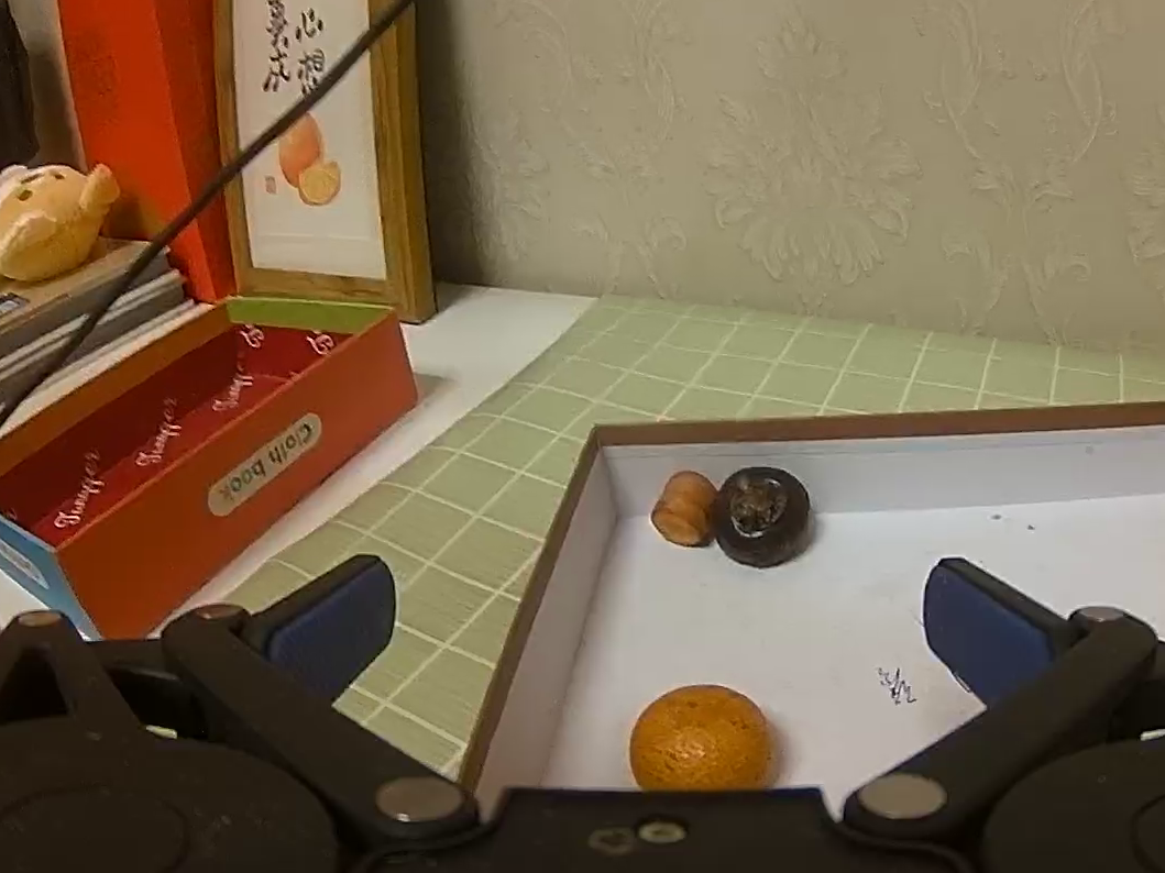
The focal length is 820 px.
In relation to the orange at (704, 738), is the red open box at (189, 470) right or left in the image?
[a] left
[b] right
a
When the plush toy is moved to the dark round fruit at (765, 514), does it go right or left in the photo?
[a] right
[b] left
a
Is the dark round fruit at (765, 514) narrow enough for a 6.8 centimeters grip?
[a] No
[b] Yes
b
